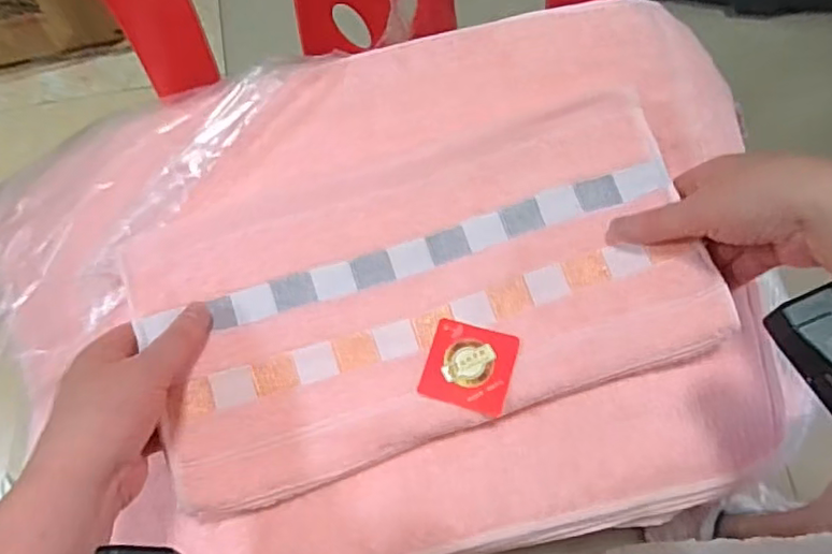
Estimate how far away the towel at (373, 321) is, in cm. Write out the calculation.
Edges: (170, 461), (715, 270)
Real size: about 34.5 cm
Size in pixels = sqrt((715 - 170)^2 + (461 - 270)^2) = 577 px
Focal length: about 650 px
Depth = focal length * real size / size in pixels = 650 * 34.5 / 577 = 38.9 cm
